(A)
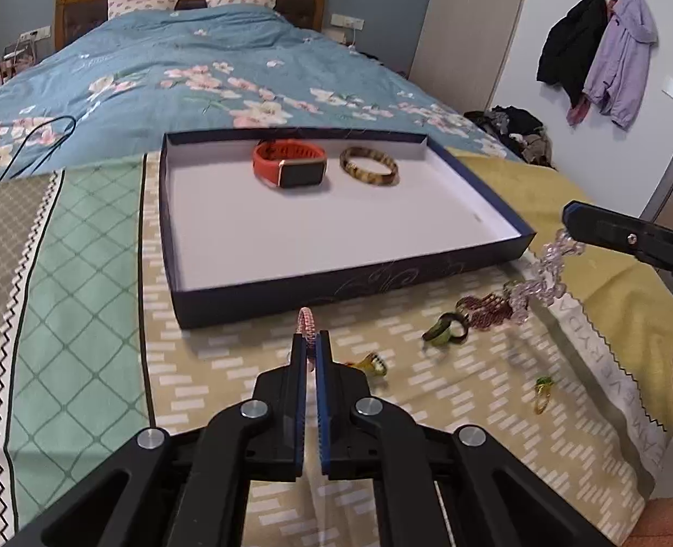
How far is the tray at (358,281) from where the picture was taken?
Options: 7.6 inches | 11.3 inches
7.6 inches
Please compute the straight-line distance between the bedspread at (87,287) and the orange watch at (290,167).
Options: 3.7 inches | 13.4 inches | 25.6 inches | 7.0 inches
7.0 inches
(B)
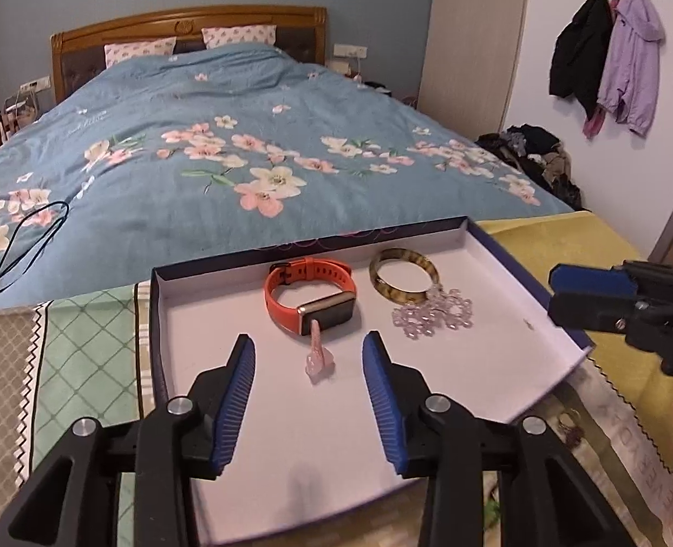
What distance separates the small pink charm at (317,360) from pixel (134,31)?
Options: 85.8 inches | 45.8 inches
85.8 inches
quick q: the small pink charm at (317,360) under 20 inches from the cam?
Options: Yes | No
Yes
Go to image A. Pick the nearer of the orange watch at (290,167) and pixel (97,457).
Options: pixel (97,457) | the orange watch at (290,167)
pixel (97,457)
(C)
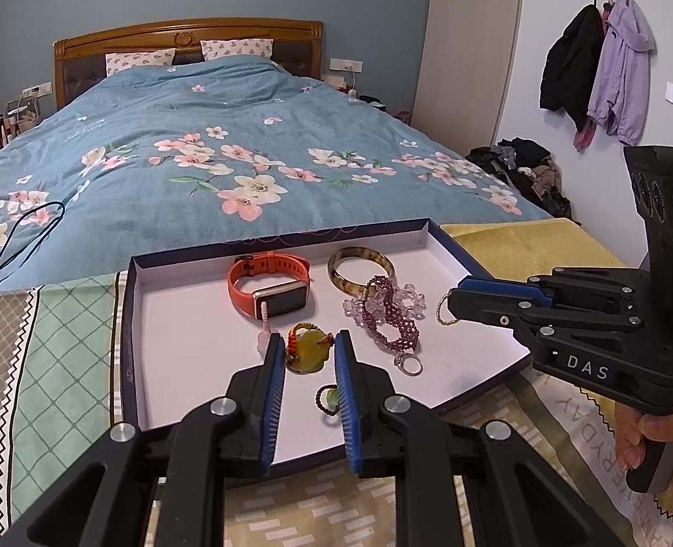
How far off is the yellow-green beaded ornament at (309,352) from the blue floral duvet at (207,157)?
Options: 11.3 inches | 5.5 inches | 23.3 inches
23.3 inches
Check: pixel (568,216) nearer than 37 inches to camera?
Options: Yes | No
No
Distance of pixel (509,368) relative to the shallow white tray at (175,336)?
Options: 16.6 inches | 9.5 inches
9.5 inches
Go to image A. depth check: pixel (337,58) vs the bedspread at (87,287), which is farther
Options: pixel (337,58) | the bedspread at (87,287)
pixel (337,58)
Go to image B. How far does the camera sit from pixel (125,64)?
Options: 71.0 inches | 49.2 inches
49.2 inches
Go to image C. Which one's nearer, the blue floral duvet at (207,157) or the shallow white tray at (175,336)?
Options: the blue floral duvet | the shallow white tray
the shallow white tray
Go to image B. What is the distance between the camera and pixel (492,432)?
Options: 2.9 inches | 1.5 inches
2.9 inches
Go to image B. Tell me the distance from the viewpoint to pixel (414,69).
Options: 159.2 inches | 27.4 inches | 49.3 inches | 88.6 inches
88.6 inches
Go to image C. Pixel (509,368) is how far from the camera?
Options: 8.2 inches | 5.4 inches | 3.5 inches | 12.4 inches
8.2 inches
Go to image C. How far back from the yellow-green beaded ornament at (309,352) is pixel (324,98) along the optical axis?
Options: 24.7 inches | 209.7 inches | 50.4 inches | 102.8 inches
50.4 inches
